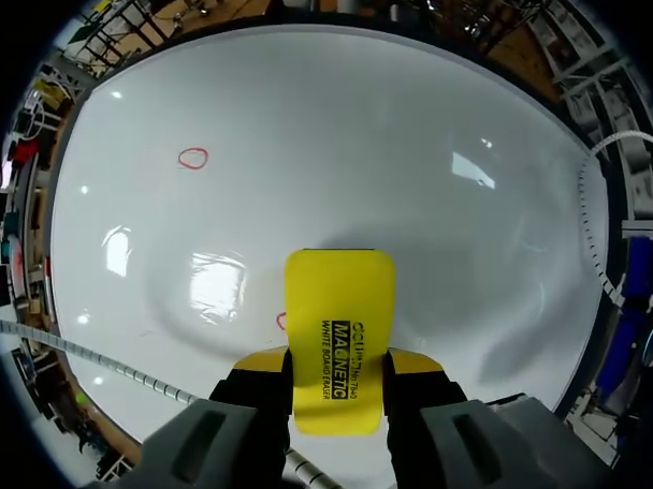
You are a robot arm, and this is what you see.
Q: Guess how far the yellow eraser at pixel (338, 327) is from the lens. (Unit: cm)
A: The camera is 9.0 centimeters from the yellow eraser at pixel (338, 327).
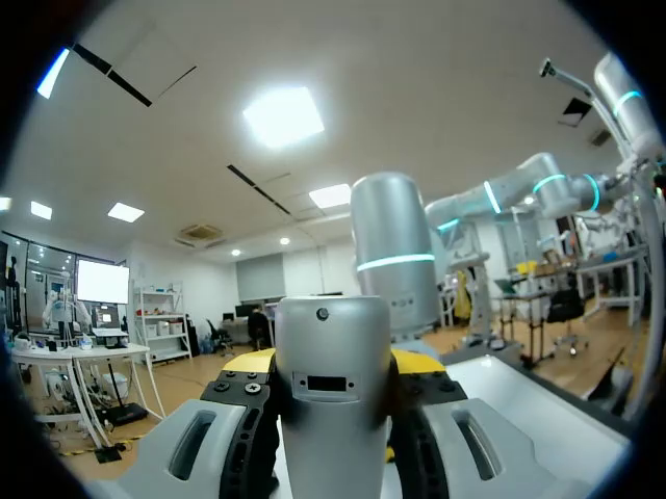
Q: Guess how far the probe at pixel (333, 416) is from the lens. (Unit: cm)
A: The camera is 6.7 centimeters from the probe at pixel (333, 416).
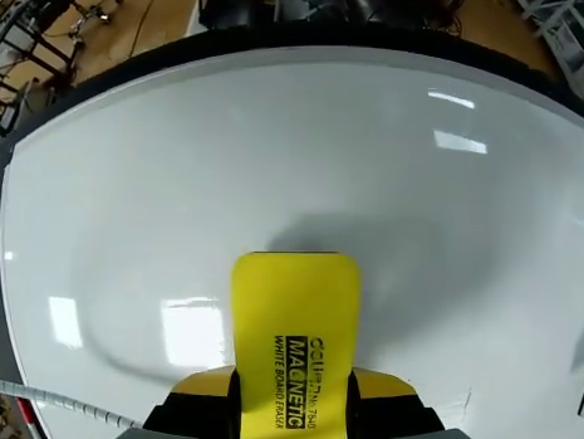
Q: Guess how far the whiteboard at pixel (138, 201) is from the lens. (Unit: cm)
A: The camera is 14.8 centimeters from the whiteboard at pixel (138, 201).
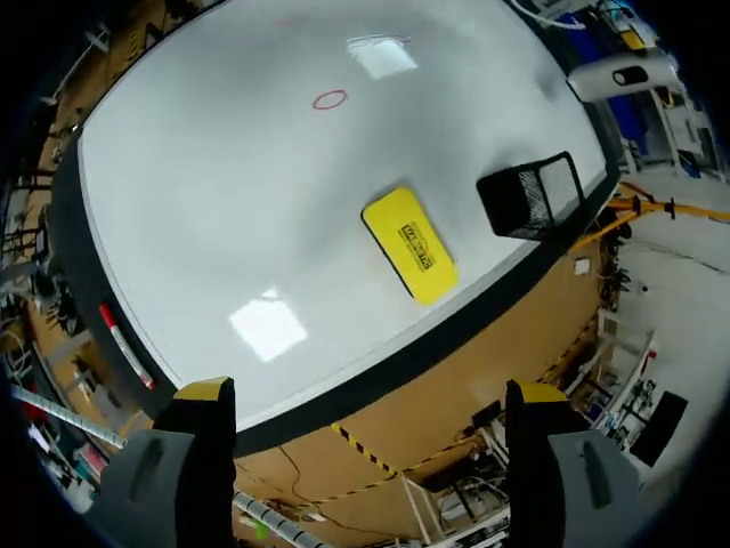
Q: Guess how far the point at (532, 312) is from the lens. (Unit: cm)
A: The camera is 129.0 centimeters from the point at (532, 312).
